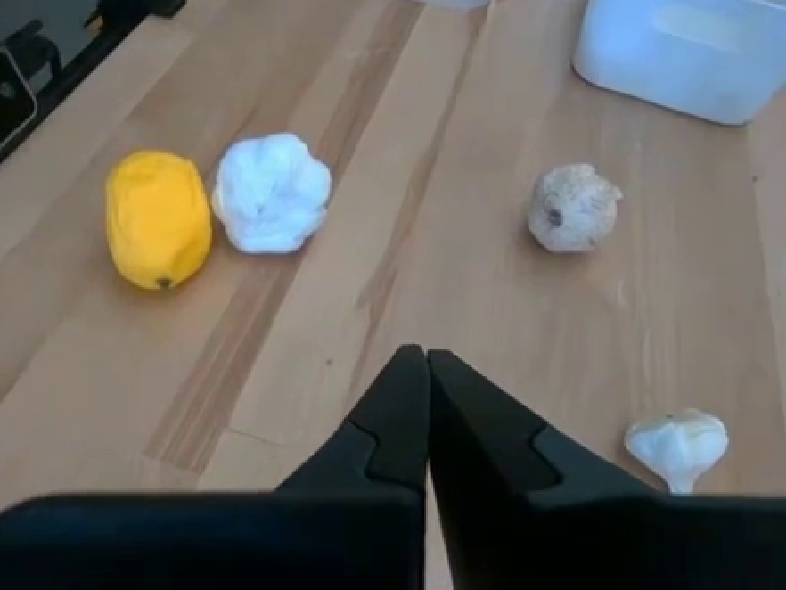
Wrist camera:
Suppose you set the garlic bulb at column 679, row 441 and the yellow lemon at column 161, row 230 one over the other. Which one could fully conceal the other beneath it, the yellow lemon at column 161, row 230 or the garlic bulb at column 679, row 441?
Answer: the yellow lemon
Suppose a caption reads 'the yellow lemon at column 161, row 230 appears on the right side of the garlic bulb at column 679, row 441'. Is the caption correct?
Answer: no
Sweeping your eyes right to left across the picture, which one do you see second, the yellow lemon at column 161, row 230 or the garlic bulb at column 679, row 441?
Answer: the yellow lemon
With the garlic bulb at column 679, row 441 in the right hand and the yellow lemon at column 161, row 230 in the left, each pinched across its width, which hand has the larger gap between its fingers, left arm or right arm?
Answer: left arm
